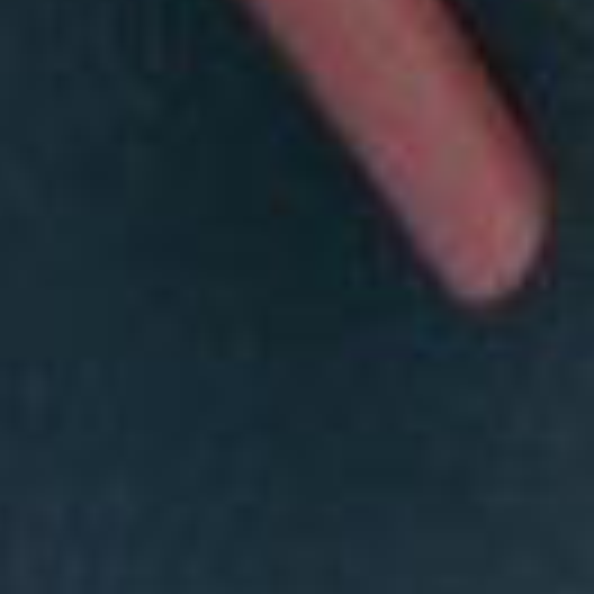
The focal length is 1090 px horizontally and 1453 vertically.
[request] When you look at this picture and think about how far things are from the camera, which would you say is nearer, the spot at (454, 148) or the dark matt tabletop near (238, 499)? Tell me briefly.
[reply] The spot at (454, 148), I think.
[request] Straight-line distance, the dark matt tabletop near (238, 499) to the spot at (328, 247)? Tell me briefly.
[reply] Close to 40 mm.
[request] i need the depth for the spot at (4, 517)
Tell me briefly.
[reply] 184 mm from the camera.
